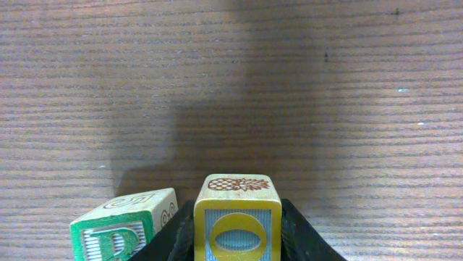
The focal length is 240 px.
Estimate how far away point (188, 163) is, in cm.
11.1
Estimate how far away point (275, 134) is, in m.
0.11
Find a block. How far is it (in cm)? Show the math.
Pixel: (236, 212)
Endpoints: (194, 217), (281, 217)
Apparent span = 281 - 194 = 87 px
Actual span ≈ 2.9 cm
Distance from the camera = focal length * actual span / apparent span = 240 * 2.9 / 87 = 8.0 cm
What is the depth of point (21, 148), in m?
0.11
